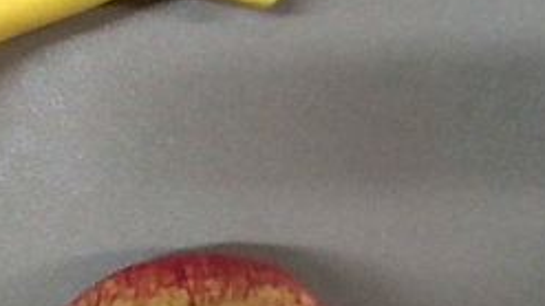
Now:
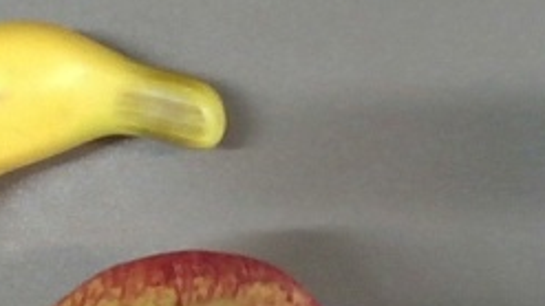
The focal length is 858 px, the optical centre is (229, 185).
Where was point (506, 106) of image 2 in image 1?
out of view
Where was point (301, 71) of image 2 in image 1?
out of view
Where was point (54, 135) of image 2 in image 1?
out of view
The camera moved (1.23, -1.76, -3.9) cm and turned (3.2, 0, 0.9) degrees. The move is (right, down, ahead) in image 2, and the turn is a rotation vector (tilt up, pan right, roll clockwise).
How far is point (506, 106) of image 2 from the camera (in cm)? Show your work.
Match in image 1: out of view, so can't triangulate
Estimated depth ≈ 22.8 cm
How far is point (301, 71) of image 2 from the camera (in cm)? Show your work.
Match in image 1: out of view, so can't triangulate
Estimated depth ≈ 23.1 cm
